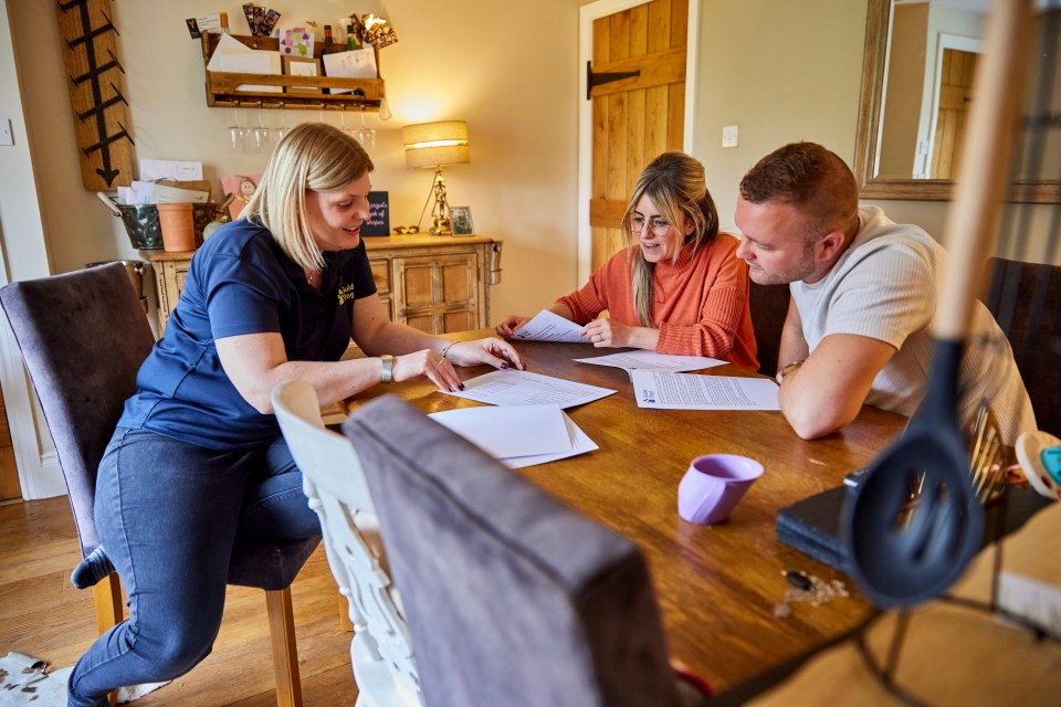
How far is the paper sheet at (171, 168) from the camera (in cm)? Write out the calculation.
Edge pixels: (138, 169), (203, 170)
Actual size ≈ 30.5 cm
Size in the image = √((203 − 138)² + (170 − 169)²) = 65 px
Focal length ≈ 700 px
Depth = focal length × actual size / size in the image = 700 × 30.5 / 65 = 328.5 cm
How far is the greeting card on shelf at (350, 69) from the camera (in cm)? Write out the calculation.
Edge pixels: (325, 75), (377, 64)
Actual size ≈ 26.9 cm
Size in the image = √((377 − 325)² + (75 − 64)²) = 53 px
Depth = focal length × actual size / size in the image = 700 × 26.9 / 53 = 355.3 cm
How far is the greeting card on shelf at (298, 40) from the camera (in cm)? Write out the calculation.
Edge pixels: (279, 42), (314, 42)
Actual size ≈ 17.2 cm
Size in the image = 314 − 279 = 35 px
Depth = focal length × actual size / size in the image = 700 × 17.2 / 35 = 344.0 cm
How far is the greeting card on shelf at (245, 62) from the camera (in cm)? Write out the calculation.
Edge pixels: (208, 62), (282, 89)
Actual size ≈ 37.7 cm
Size in the image = √((282 − 208)² + (89 − 62)²) = 79 px
Depth = focal length × actual size / size in the image = 700 × 37.7 / 79 = 334.1 cm
